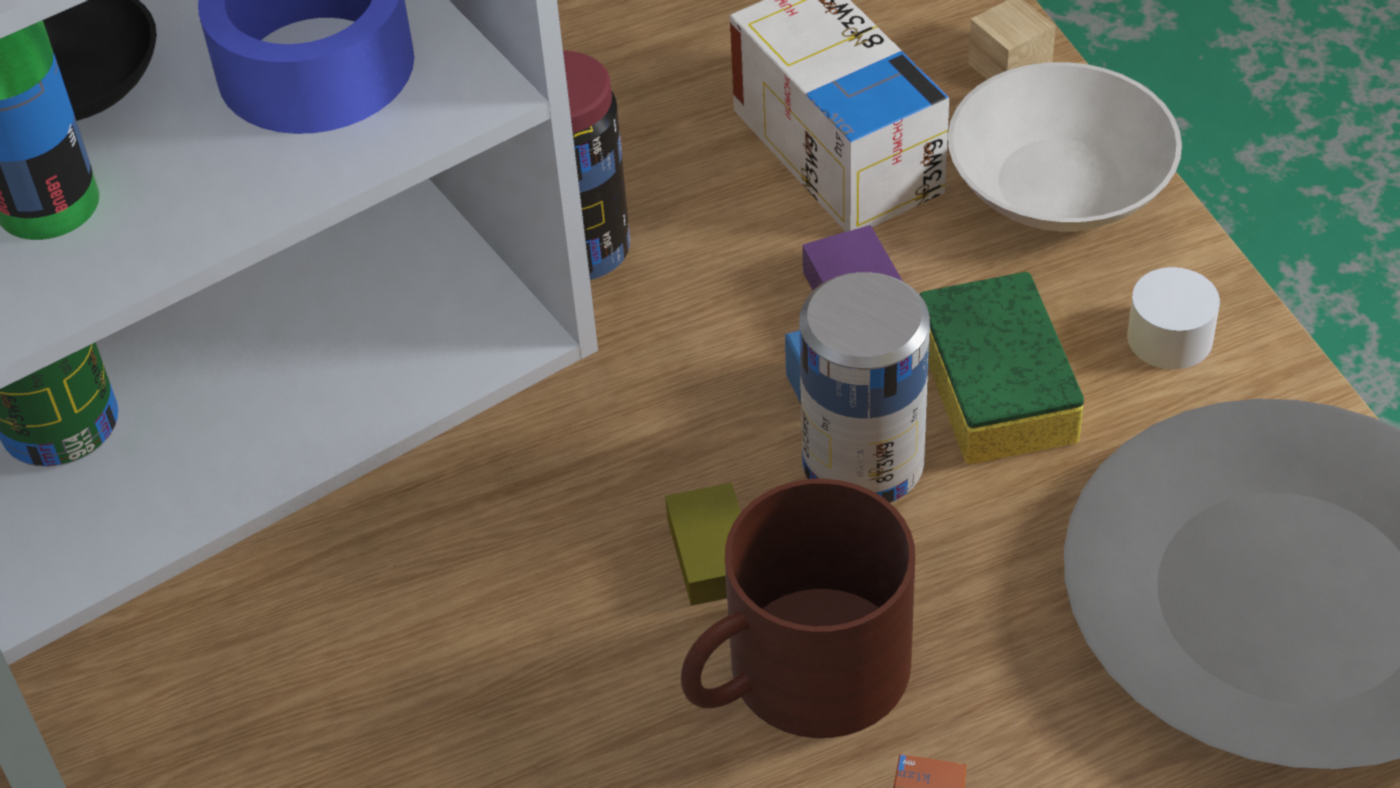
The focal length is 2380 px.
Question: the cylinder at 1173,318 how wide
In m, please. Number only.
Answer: 0.05

